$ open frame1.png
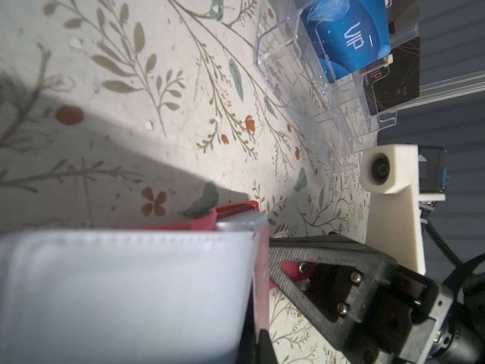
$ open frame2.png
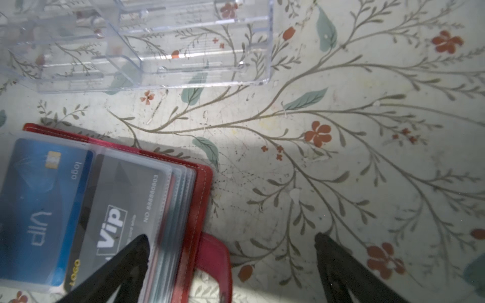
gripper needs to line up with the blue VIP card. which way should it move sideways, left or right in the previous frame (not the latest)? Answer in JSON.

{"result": "right"}

